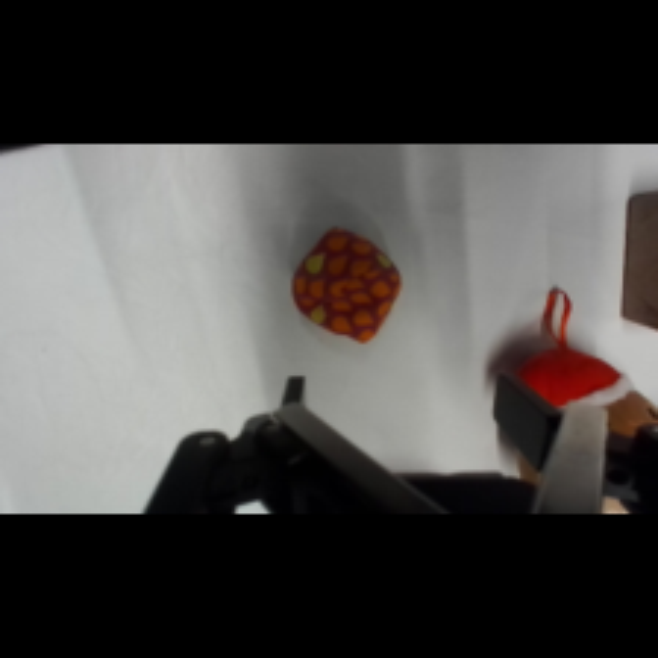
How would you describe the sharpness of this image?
The image is somewhat soft and blurry, with little fine detail.

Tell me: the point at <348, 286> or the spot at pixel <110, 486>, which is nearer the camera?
the point at <348, 286>

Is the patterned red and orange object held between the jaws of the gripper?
No, the patterned object lies on the pale surface, apart from the gripper.

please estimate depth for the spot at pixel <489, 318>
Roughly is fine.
26 centimeters

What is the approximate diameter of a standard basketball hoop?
A standard basketball hoop is approximately 46 centimetres, or 18 inches, in diameter.

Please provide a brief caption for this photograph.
A robotic gripper is positioned above a pale surface on which several objects rest.

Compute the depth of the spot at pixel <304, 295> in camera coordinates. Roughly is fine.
22 centimeters

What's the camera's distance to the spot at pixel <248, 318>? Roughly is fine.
26 centimeters

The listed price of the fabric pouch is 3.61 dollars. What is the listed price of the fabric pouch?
3.61 dollars

